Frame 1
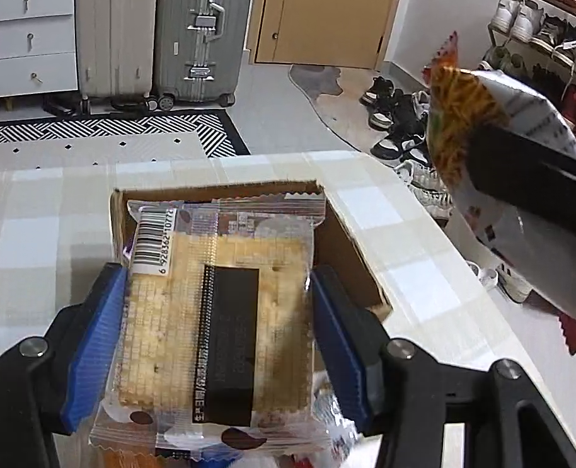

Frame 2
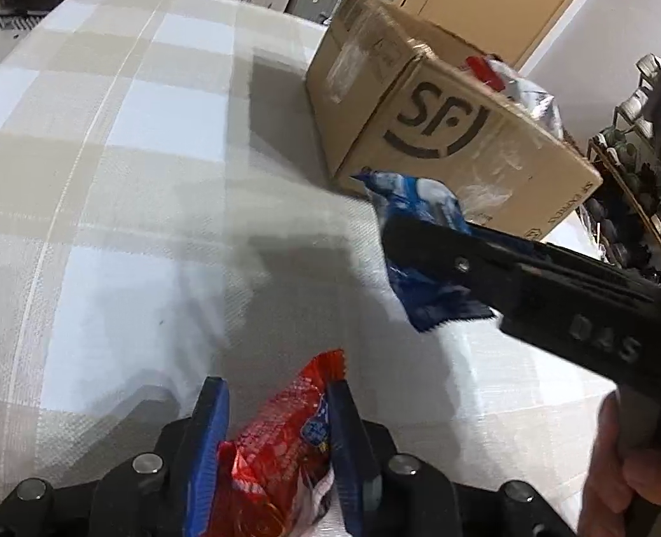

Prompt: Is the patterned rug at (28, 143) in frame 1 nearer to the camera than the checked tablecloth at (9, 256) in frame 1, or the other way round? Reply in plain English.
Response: Comparing how far the checked tablecloth at (9, 256) in frame 1 and the patterned rug at (28, 143) in frame 1 are from the camera, the nearer is the checked tablecloth.

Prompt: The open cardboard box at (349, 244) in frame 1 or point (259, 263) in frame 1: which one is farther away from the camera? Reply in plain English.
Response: Out of the open cardboard box at (349, 244) in frame 1 and point (259, 263) in frame 1, the one further from the camera is the open cardboard box at (349, 244) in frame 1.

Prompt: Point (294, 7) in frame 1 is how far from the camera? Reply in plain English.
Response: Point (294, 7) in frame 1 is at a depth of 6.9ft.

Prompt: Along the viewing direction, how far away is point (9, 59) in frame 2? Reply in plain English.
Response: Point (9, 59) in frame 2 appears at a camera distance of 0.7ft.

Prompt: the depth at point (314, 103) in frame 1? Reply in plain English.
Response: The camera is separated from point (314, 103) in frame 1 by 6.8ft.

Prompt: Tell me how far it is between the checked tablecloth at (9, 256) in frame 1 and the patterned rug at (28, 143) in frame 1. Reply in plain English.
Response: The Euclidean distance from the checked tablecloth at (9, 256) in frame 1 to the patterned rug at (28, 143) in frame 1 measures 4.0ft.

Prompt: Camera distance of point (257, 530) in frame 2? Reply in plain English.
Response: Point (257, 530) in frame 2 has a depth from the camera of 0.3ft.

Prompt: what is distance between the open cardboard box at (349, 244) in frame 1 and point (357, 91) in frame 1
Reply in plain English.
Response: The open cardboard box at (349, 244) in frame 1 and point (357, 91) in frame 1 sit about 7.3ft from each other.

